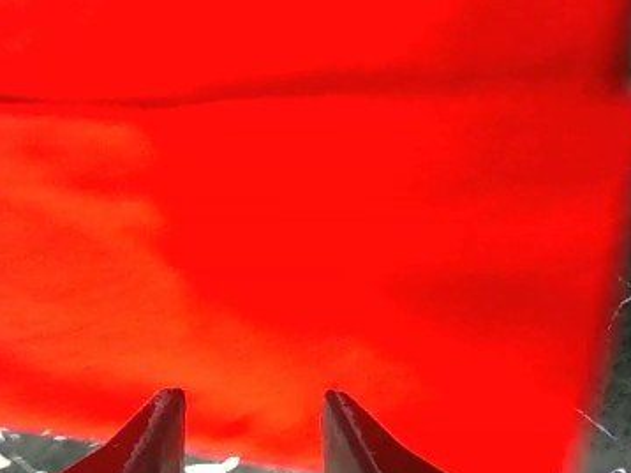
proximity winner the spot at [296, 396] vs the spot at [133, 422] = spot at [133, 422]
the spot at [191, 352] distance to camera (mm) = 186
the spot at [83, 315] compared to the spot at [552, 203], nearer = spot at [552, 203]
the spot at [143, 59] z-depth (mm) = 159
the spot at [133, 422] → the spot at [296, 396] length (mm) = 70
Euclidean distance the spot at [552, 203] to the spot at [191, 352] (mm) = 98
camera range to the spot at [379, 265] (mm) = 165
